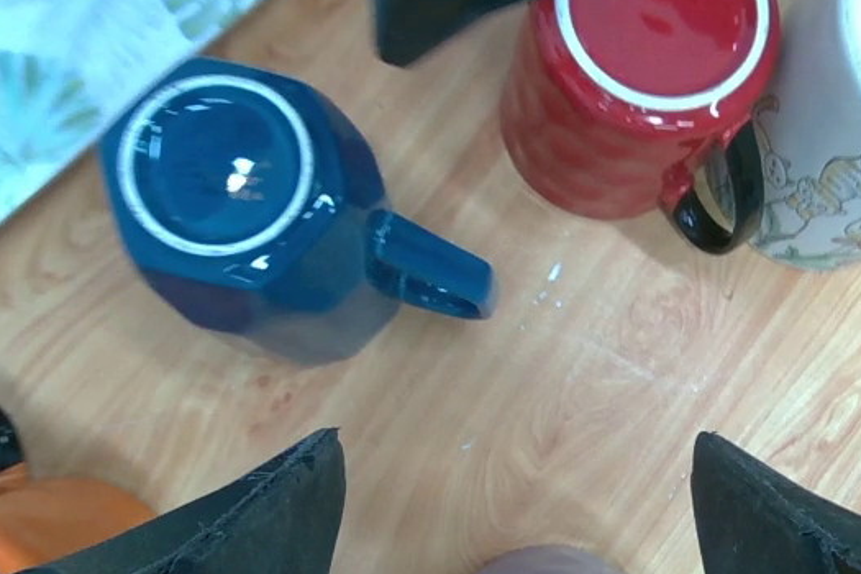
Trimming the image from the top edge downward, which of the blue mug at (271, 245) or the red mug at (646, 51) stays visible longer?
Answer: the blue mug
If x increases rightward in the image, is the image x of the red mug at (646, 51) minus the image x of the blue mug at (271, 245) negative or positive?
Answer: positive
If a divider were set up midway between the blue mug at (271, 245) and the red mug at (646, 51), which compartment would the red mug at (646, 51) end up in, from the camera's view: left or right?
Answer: right
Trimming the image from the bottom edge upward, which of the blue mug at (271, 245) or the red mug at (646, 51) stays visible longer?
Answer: the red mug
